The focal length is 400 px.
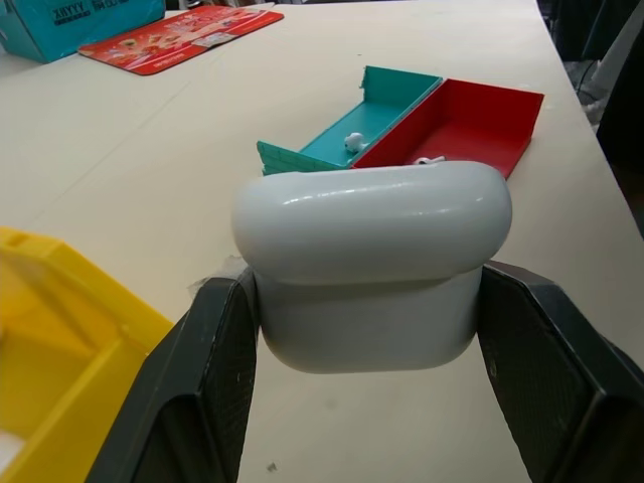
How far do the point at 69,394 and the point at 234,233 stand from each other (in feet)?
0.372

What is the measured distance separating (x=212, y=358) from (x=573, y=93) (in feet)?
1.347

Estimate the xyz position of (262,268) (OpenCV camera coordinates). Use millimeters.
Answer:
(-11, 5, 78)

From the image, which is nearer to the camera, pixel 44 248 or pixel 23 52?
pixel 44 248

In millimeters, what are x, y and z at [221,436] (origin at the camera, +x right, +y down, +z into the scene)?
(-15, 31, 65)

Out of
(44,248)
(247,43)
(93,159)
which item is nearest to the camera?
(44,248)

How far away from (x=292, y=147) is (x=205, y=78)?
220 mm

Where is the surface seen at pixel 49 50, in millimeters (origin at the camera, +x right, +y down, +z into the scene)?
(-411, -302, 608)

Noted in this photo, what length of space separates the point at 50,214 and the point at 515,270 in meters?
0.339

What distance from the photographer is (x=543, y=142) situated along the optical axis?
29.8cm

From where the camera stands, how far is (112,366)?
0.151 meters

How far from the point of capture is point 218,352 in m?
0.065

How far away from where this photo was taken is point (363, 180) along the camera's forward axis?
7.7cm

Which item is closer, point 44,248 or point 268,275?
point 268,275

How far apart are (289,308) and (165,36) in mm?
693

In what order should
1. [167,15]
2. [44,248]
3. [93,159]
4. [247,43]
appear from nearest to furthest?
[44,248] < [93,159] < [247,43] < [167,15]

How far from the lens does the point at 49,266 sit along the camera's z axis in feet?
0.420

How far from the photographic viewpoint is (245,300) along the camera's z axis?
84 millimetres

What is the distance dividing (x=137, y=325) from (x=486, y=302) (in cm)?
12.0

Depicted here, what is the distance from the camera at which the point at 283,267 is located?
0.076 m

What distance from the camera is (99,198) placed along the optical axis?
31.8 cm

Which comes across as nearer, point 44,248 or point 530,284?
point 530,284

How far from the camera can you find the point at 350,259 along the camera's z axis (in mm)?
74
